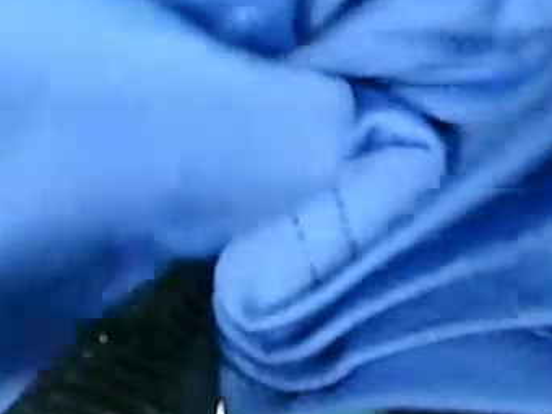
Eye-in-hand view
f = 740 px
Along the camera's viewing axis, pixel [111, 343] is 101 millimeters out.
Looking through the camera, pixel [395, 392] is about 92 millimeters away.
The range from the camera to pixel [109, 278] is 126 millimeters.
The depth at pixel [510, 374] is 93 millimeters.
As the crow flies, pixel [109, 278] to pixel [111, 343] is 27 millimeters.
